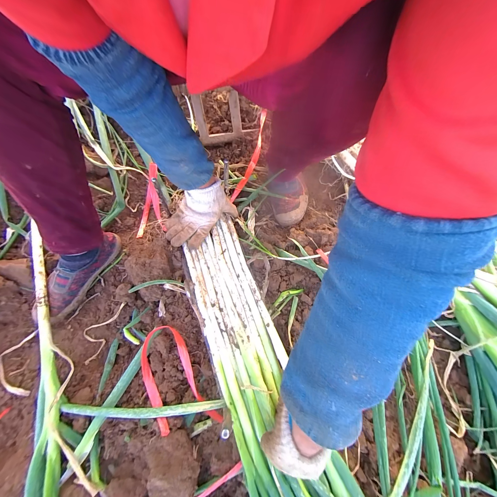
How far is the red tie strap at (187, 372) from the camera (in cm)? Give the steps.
Endpoints: (153, 329), (221, 422)
Actual size ≈ 21.4 cm
Size in pixels = √((221 − 153)² + (422 − 329)²) = 115 px
Focal length ≈ 210 px
Depth = focal length × actual size / size in pixels = 210 × 21.4 / 115 = 39.1 cm
